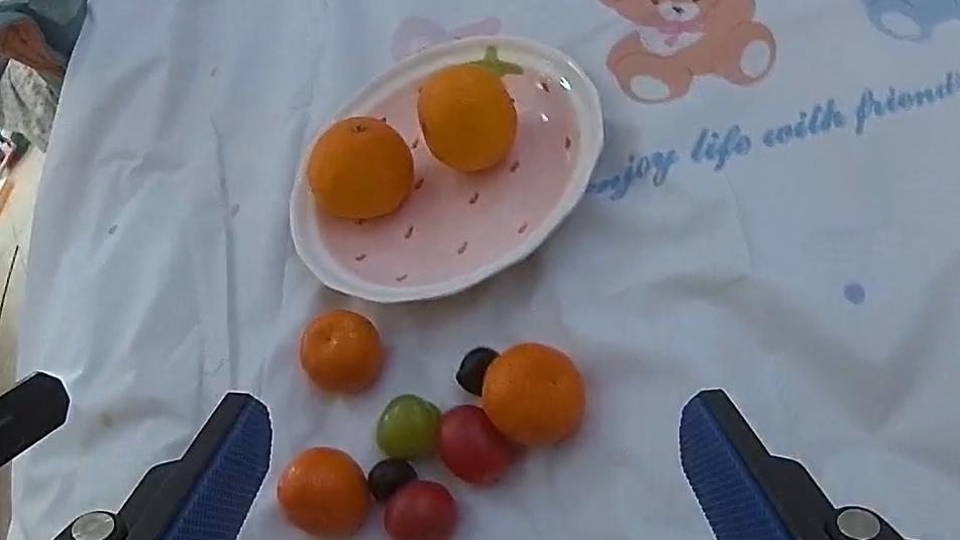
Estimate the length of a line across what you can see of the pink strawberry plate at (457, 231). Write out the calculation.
Actual span ≈ 19.8 cm
Edge pixels: (300, 257), (590, 83)
Apparent span = √((590 - 300)² + (257 - 83)²) = 338 px
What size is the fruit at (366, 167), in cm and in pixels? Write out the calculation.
Actual span ≈ 6.5 cm
Edge pixels: (306, 182), (411, 156)
Apparent span = √((411 - 306)² + (182 - 156)²) = 108 px
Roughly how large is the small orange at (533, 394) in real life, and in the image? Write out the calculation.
Actual span ≈ 4.4 cm
Edge pixels: (533, 343), (533, 445)
Apparent span = 445 - 343 = 102 px
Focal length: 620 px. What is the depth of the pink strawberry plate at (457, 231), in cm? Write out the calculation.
Depth = focal length × actual span / apparent span = 620 × 19.8 / 338 = 36.3 cm
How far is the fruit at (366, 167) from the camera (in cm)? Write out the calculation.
Depth = focal length × actual span / apparent span = 620 × 6.5 / 108 = 37.3 cm
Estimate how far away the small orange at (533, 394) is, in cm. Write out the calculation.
Depth = focal length × actual span / apparent span = 620 × 4.4 / 102 = 26.7 cm
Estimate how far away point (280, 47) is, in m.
0.505
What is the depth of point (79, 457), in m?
0.333
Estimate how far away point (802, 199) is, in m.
0.273
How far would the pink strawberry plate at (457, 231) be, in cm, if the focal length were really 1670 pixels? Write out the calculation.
Depth = focal length × actual span / apparent span = 1670 × 19.8 / 338 = 97.8 cm
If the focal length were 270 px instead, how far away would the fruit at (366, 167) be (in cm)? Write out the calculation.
Depth = focal length × actual span / apparent span = 270 × 6.5 / 108 = 16.2 cm
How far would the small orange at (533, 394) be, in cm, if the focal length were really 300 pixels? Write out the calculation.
Depth = focal length × actual span / apparent span = 300 × 4.4 / 102 = 12.9 cm
